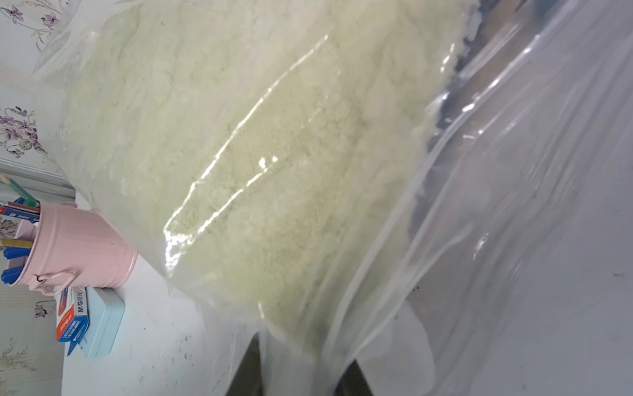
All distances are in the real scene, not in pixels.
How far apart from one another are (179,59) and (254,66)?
1.65 inches

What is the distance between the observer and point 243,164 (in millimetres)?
101

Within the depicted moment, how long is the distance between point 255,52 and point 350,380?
93 millimetres

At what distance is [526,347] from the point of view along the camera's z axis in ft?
0.561

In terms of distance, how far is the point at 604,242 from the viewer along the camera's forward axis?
6.32 inches

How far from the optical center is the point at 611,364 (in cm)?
15.4

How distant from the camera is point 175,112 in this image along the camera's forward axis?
0.117m

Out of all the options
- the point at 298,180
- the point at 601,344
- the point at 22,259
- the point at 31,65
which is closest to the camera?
the point at 298,180

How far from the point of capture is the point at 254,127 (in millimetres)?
99

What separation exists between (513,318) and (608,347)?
0.036 m

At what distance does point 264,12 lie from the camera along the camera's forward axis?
102 mm

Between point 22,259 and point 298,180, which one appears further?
point 22,259

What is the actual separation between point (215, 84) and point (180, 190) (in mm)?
38

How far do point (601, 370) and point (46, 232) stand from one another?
46.4 cm

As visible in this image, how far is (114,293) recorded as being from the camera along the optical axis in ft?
1.368

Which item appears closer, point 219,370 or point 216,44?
point 216,44

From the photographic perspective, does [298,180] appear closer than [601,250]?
Yes

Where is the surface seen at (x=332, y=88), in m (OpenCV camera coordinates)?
(0.005, -0.032, 0.094)

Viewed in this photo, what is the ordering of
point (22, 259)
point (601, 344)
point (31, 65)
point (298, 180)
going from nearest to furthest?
1. point (298, 180)
2. point (601, 344)
3. point (22, 259)
4. point (31, 65)

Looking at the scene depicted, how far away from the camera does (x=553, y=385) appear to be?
0.535 ft

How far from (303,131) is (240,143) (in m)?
0.022

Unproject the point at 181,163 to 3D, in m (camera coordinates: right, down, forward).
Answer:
(-0.050, -0.012, 0.111)

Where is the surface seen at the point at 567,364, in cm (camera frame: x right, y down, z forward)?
(11.8, 7.3, 16.2)
